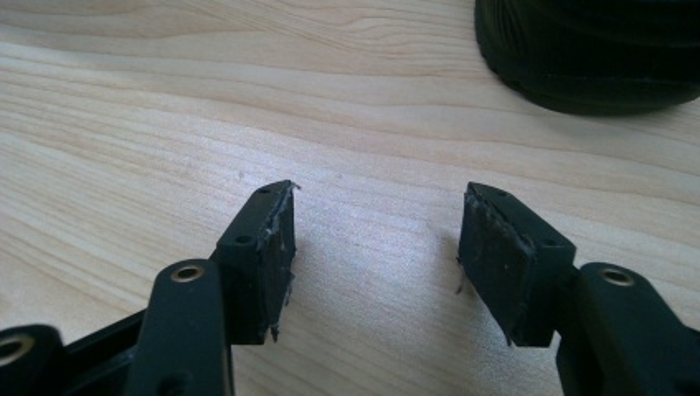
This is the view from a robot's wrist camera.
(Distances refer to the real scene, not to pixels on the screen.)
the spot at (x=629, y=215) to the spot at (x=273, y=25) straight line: 6.3 inches.
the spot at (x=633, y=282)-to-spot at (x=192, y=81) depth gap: 3.3 inches.
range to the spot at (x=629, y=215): 4.7 inches.
